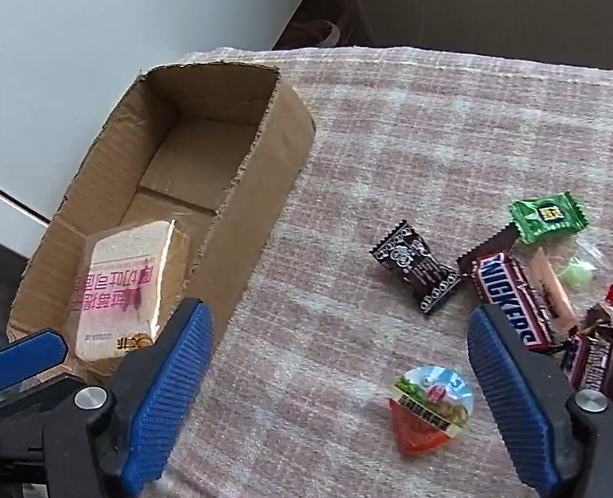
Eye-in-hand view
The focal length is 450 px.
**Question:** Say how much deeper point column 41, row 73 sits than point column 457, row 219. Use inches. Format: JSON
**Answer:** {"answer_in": 3.6}

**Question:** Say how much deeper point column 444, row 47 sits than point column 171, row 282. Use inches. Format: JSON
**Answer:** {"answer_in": 17.8}

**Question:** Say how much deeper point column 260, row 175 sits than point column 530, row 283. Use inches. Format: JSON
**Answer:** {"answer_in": 2.1}

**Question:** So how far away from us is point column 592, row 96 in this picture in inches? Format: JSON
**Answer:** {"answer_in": 9.3}

